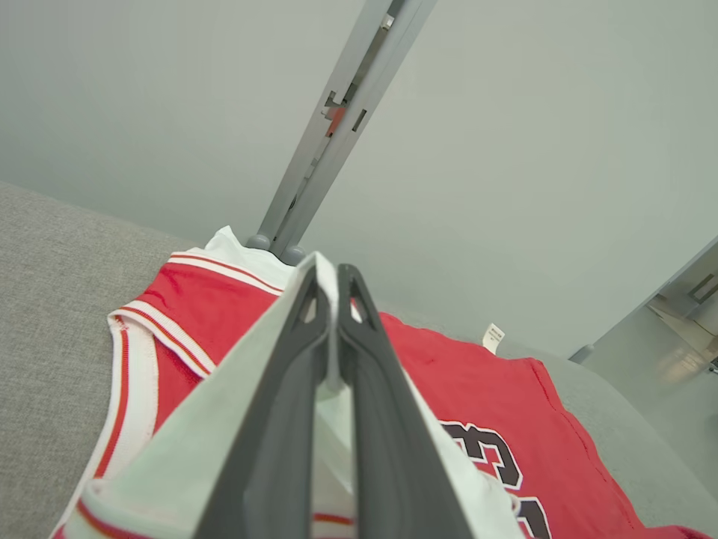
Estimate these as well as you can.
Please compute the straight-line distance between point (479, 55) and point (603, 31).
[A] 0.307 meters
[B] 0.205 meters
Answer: [B] 0.205 meters
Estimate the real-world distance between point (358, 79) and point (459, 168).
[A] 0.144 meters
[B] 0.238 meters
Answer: [B] 0.238 meters
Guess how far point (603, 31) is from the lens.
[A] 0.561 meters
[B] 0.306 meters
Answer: [A] 0.561 meters
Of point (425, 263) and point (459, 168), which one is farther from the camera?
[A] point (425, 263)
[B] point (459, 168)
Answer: [A] point (425, 263)
